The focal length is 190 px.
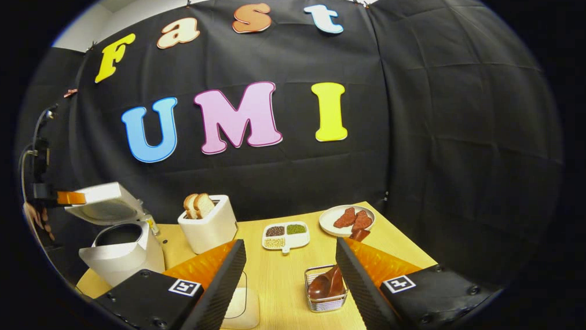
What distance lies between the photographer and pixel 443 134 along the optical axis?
615 mm

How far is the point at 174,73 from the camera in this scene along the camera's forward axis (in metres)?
0.61

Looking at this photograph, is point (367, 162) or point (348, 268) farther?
point (367, 162)

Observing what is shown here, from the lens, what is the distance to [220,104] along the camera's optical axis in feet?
2.32

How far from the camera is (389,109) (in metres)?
0.91

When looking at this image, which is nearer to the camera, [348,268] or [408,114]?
[348,268]

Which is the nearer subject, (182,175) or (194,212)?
(194,212)

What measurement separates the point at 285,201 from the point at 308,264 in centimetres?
44.1

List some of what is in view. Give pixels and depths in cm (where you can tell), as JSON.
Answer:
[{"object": "bench", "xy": [288, 305]}, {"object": "silvery wire chopstick holder", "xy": [326, 300]}, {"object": "rice cooker", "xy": [120, 250]}, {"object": "toaster", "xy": [208, 224], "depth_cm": 47.2}, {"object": "rice container", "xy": [241, 305]}]

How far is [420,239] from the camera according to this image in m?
0.73

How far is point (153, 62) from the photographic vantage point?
1.853 feet

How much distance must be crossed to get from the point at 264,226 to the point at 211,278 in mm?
644

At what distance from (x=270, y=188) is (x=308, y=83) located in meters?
0.58

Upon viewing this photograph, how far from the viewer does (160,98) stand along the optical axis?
2.042ft

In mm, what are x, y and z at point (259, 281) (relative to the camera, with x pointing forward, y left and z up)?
(395, 85, -350)

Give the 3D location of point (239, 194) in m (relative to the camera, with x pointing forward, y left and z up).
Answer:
(0.809, 0.242, -0.152)

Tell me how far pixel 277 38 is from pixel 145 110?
743 millimetres

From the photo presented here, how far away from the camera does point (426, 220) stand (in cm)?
71.6
